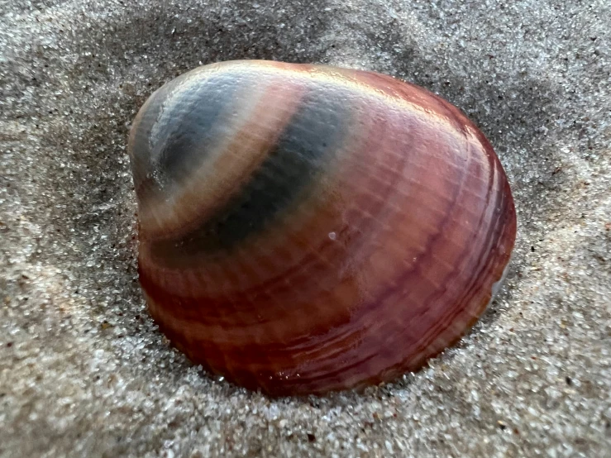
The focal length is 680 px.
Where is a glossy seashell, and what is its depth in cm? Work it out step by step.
Pixel: (314, 223)
Endpoints: (136, 187), (506, 260)
Size in pixels = sqrt((506 - 136)^2 + (260 - 187)^2) = 377 px
True size ≈ 3.4 cm
Distance from the camera = focal length * true size / size in pixels = 680 * 3.4 / 377 = 6.1 cm
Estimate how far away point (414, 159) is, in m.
0.062
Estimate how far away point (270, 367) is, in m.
0.062
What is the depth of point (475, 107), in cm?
8.1
